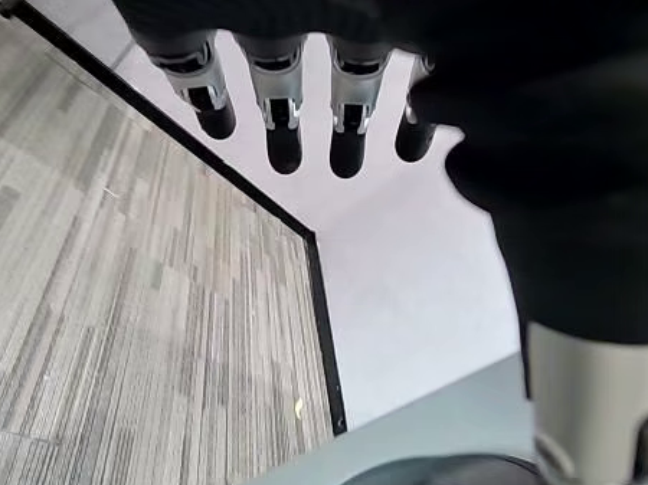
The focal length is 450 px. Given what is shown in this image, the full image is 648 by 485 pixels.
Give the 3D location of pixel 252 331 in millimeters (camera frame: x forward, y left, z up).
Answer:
(1136, 180, -228)

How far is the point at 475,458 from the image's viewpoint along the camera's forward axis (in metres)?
0.388

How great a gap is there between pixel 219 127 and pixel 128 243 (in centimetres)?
86.7

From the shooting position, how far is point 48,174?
0.891 metres

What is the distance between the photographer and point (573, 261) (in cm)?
6.1

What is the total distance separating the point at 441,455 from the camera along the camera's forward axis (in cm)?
42.1

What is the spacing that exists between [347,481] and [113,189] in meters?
0.829

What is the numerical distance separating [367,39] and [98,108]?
122.7 cm

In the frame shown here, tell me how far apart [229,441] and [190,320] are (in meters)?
0.264

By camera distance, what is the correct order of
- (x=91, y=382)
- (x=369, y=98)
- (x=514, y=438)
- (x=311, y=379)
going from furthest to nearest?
1. (x=311, y=379)
2. (x=91, y=382)
3. (x=514, y=438)
4. (x=369, y=98)

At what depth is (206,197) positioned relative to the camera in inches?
51.79

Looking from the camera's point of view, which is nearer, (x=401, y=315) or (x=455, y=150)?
(x=455, y=150)

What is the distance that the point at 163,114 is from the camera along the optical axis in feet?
4.283

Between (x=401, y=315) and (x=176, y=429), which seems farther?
(x=401, y=315)

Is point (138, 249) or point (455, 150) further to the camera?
point (138, 249)

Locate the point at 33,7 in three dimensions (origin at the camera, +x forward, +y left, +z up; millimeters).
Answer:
(1087, 685, 555)

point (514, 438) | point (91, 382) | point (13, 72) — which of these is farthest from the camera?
point (13, 72)

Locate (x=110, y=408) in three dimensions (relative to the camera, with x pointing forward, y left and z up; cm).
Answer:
(72.4, 34.3, -26.7)

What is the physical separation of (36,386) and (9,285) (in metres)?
0.168

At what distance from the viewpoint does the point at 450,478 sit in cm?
38.5

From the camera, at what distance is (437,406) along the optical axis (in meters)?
0.459

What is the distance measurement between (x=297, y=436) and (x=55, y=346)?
579 mm

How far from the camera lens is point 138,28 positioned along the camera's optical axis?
0.091 meters
